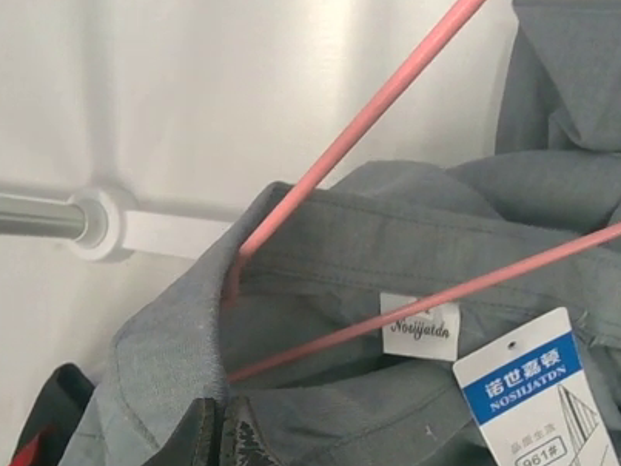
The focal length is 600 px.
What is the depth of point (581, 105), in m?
0.271
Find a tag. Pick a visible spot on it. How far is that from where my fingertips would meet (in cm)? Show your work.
Where the fingertips would meet: pixel (222, 410), depth ≈ 14.8 cm
Tag: pixel (533, 412), depth ≈ 24.7 cm
Ahead = object depth − fingertip depth = 24.7 − 14.8 = 9.9 cm
Right of the fingertips ≈ 12.3 cm
Down from the fingertips ≈ 1.8 cm
Distance = √(ahead² + right² + down²) = √(9.9² + 12.3² + 1.8²) = 15.9 cm
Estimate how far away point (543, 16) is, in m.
0.280
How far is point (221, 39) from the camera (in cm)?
41.4
